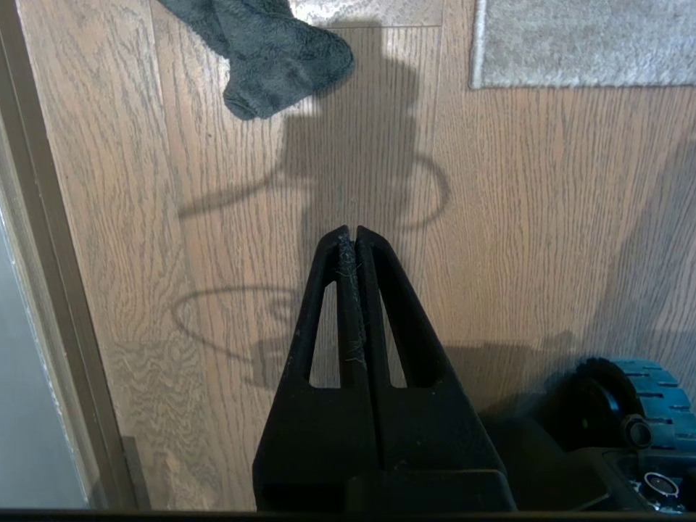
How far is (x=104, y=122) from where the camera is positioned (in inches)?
17.17

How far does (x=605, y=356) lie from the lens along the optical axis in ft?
1.893

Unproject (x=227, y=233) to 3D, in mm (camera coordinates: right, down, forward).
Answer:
(-128, -29, 490)

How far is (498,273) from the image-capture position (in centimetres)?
52.7

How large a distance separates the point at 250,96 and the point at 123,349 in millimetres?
333

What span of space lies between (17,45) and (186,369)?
1.213 ft

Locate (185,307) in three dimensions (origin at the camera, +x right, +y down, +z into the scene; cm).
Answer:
(-18.5, 5.3, 52.1)

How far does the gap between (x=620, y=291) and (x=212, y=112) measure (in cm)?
47.4

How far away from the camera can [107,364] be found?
21.39 inches

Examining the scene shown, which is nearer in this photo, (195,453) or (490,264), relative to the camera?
(490,264)

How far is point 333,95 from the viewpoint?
1.455 feet

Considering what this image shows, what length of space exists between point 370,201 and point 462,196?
9.3 cm

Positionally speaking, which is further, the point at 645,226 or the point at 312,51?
the point at 645,226

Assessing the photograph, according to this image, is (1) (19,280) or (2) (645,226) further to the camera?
(2) (645,226)

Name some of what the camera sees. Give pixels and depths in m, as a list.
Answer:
- cloth (271, 55): 0.382 m

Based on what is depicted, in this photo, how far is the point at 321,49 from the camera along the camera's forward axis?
0.394 m

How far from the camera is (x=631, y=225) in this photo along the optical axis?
0.514 meters

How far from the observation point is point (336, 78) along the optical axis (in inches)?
16.60
